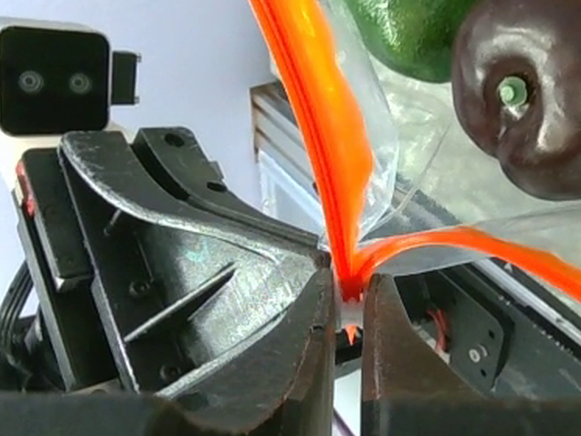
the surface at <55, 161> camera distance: 227 mm
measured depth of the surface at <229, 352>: 177 mm
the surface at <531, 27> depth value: 165 mm
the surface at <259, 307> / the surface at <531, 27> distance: 109 mm
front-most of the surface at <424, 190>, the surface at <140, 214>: the surface at <140, 214>
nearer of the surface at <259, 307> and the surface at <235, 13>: the surface at <259, 307>
